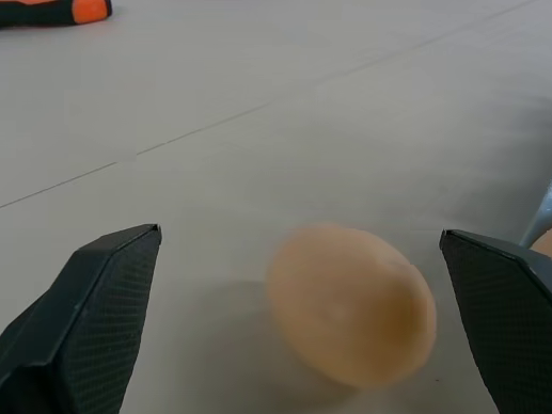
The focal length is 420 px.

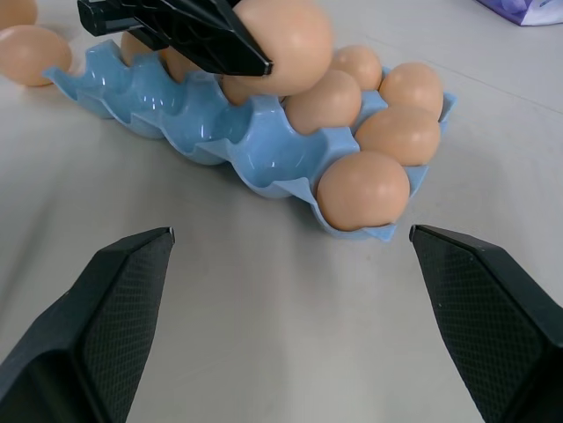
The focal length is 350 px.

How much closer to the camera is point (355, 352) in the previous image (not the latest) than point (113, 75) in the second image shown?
0.126 m
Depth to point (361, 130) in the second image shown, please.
0.192 m
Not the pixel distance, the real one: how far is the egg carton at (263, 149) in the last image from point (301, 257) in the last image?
0.063 m
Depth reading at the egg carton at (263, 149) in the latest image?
0.193 m
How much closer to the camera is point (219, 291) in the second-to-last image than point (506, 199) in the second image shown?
0.085 m
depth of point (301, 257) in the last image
0.175 m
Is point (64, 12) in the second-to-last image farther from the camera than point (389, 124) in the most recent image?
yes
